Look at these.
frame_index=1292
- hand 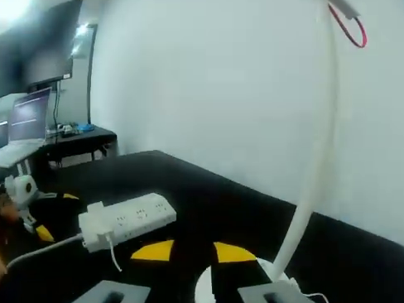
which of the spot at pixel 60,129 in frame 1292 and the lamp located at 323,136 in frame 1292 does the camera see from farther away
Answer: the spot at pixel 60,129 in frame 1292
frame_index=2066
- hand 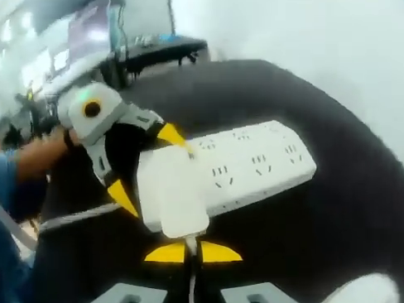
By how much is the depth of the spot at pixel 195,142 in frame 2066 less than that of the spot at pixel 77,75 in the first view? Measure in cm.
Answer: 164 cm
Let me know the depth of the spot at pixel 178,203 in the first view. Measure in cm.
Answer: approximately 43 cm
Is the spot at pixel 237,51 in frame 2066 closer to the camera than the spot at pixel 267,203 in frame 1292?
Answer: no
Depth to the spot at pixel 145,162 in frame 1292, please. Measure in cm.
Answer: approximately 71 cm
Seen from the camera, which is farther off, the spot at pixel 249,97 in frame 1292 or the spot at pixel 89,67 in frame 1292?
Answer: the spot at pixel 89,67 in frame 1292
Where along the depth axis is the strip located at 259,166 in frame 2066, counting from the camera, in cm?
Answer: approximately 18 cm
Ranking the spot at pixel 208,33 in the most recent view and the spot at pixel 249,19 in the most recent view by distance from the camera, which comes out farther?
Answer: the spot at pixel 208,33 in the most recent view
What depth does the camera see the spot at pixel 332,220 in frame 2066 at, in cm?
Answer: approximately 15 cm
